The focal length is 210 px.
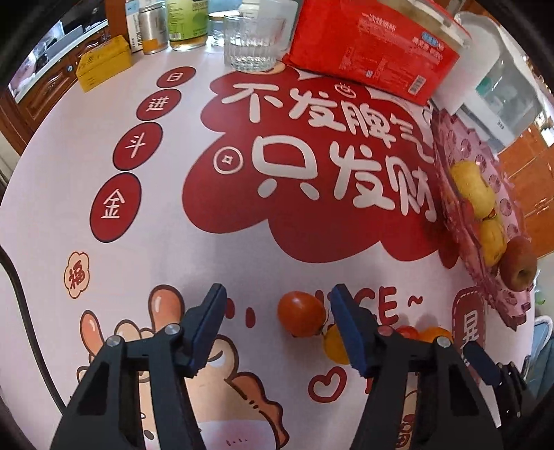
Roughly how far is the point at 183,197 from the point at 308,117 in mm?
151

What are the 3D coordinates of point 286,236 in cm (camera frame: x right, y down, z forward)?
(0.7, 0.1, 15.2)

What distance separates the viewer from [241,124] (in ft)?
0.602

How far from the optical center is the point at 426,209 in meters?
0.187

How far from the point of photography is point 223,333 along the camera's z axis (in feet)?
0.405

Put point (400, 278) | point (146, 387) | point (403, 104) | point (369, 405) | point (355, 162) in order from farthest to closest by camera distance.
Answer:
point (403, 104) → point (355, 162) → point (400, 278) → point (146, 387) → point (369, 405)

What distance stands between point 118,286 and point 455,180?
0.259m

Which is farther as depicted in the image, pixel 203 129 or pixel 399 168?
pixel 399 168

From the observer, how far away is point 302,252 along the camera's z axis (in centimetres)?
15.0

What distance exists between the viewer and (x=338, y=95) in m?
0.230

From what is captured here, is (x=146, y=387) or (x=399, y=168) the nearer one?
(x=146, y=387)

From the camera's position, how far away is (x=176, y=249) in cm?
13.6

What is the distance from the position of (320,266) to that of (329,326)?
0.043 m

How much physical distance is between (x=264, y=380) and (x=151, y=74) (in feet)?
1.261

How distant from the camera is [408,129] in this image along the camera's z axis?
0.774 ft

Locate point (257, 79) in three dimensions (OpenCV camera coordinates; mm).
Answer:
(-24, -196, 217)

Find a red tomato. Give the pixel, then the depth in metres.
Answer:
(301,314), 0.113 metres

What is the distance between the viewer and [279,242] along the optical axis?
5.90 inches

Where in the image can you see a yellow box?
[103,62]
